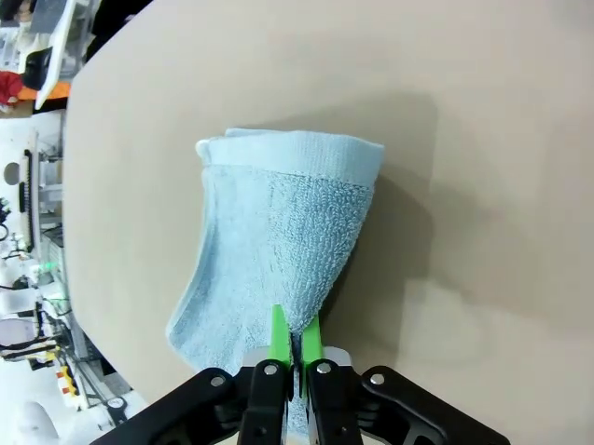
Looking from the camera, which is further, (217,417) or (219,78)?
(219,78)

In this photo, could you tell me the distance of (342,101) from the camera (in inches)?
7.57

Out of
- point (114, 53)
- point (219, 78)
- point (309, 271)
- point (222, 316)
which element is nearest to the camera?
point (309, 271)

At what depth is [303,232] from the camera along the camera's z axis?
0.161m

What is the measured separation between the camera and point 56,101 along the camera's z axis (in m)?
2.617

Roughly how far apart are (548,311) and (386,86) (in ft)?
0.479

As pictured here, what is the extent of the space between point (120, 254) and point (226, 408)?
0.402 meters

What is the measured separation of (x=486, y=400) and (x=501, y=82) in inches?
6.55

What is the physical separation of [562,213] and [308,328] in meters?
0.130

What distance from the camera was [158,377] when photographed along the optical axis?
0.394 metres

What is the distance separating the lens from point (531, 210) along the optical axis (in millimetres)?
131

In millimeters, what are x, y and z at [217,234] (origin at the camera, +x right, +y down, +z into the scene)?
(-55, 8, 232)

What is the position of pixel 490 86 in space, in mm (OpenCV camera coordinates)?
(94, -67, 138)

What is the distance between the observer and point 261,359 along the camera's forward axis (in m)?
0.118

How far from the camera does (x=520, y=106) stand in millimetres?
129

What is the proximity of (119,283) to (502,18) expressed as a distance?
522 millimetres

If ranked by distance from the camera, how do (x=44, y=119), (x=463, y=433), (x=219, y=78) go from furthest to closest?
(x=44, y=119), (x=219, y=78), (x=463, y=433)

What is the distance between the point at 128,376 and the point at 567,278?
597mm

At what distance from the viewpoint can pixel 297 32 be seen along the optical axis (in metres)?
0.209

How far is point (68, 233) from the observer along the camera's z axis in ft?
2.144

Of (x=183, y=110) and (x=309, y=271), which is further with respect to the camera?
(x=183, y=110)

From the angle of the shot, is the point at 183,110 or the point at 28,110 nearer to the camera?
the point at 183,110

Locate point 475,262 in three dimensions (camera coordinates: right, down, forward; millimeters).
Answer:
(88, 20, 151)
